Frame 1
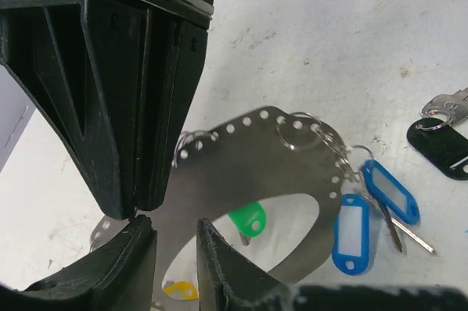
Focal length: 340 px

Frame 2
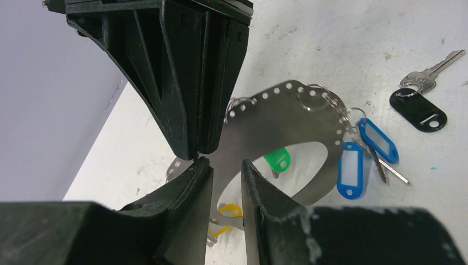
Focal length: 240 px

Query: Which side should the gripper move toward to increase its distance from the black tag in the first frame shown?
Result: left
